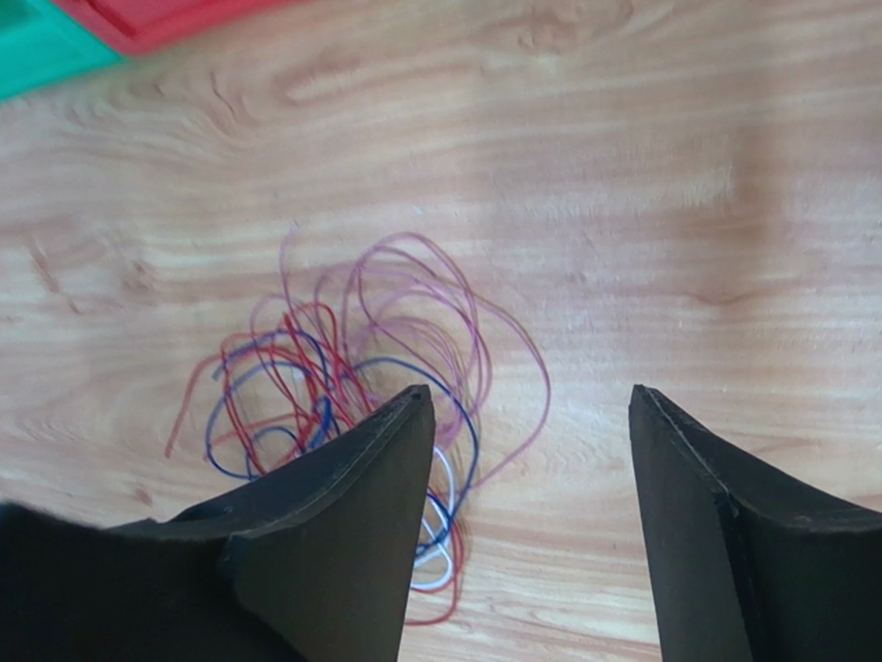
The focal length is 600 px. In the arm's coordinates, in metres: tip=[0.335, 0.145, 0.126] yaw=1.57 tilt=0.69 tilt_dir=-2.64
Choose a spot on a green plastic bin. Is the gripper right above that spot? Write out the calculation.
Green plastic bin: at (22, 47)
Spot straight below the gripper: (630, 296)
Offset right in the picture ≈ -0.286 m
Offset up in the picture ≈ 0.109 m
Picture right, in the arm's axes = (cos(yaw), sin(yaw)) = (cos(1.57), sin(1.57)) = (0.001, 1.000)
Picture up, in the arm's axes = (-sin(yaw), cos(yaw)) = (-1.000, 0.001)
Move = offset right * picture right + offset up * picture up = -0.286 * (0.001, 1.000) + 0.109 * (-1.000, 0.001) = (-0.109, -0.286) m
Goal = tip + move = (0.335, 0.145) + (-0.109, -0.286) = (0.226, -0.141) m
Distance to move = sqrt((-0.109)^2 + (-0.286)^2) = 0.306 m
Lined up (within 0.02 m)? 0.306 >= 0.02, so no
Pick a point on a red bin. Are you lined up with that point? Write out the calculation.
Red bin: at (132, 31)
Spot straight below the gripper: (630, 296)
Offset right in the picture ≈ -0.219 m
Offset up in the picture ≈ 0.112 m
Picture right, in the arm's axes = (cos(yaw), sin(yaw)) = (cos(1.57), sin(1.57)) = (0.001, 1.000)
Picture up, in the arm's axes = (-sin(yaw), cos(yaw)) = (-1.000, 0.001)
Move = offset right * picture right + offset up * picture up = -0.219 * (0.001, 1.000) + 0.112 * (-1.000, 0.001) = (-0.112, -0.219) m
Goal = tip + move = (0.335, 0.145) + (-0.112, -0.219) = (0.223, -0.074) m
Distance to move = sqrt((-0.112)^2 + (-0.219)^2) = 0.246 m
Lined up (within 0.02 m)? 0.246 >= 0.02, so no
